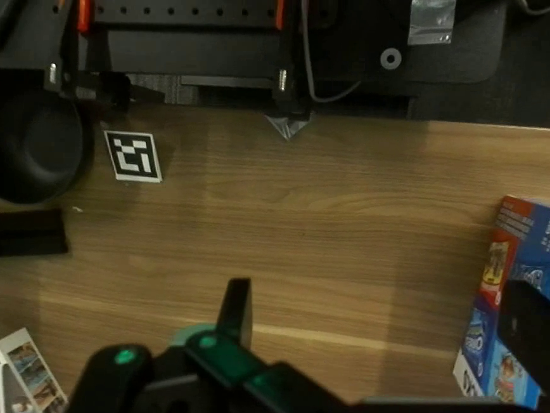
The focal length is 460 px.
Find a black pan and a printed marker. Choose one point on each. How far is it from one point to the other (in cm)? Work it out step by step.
Black pan: pixel (24, 140), depth ~ 64.5 cm
Printed marker: pixel (132, 156), depth ~ 61.2 cm
Difference in the image plane ~ 16.2 cm
Depth difference = 64.5 - 61.2 = 3.3 cm
Total distance = sqrt(difference in the image plane**2 + depth difference**2) = sqrt(16.2**2 + 3.3**2) = 16.5 cm
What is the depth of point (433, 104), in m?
1.227
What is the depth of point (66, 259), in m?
0.680
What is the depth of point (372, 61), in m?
0.449
